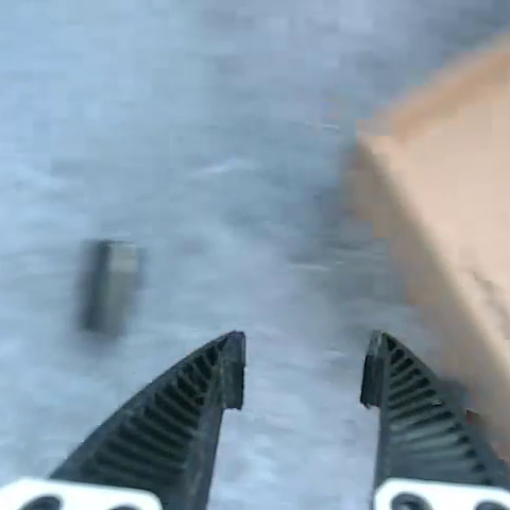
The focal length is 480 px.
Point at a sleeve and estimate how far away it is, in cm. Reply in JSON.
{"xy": [108, 284], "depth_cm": 17.2}
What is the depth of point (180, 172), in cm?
18.8
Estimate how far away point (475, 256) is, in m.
0.189
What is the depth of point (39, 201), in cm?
18.5
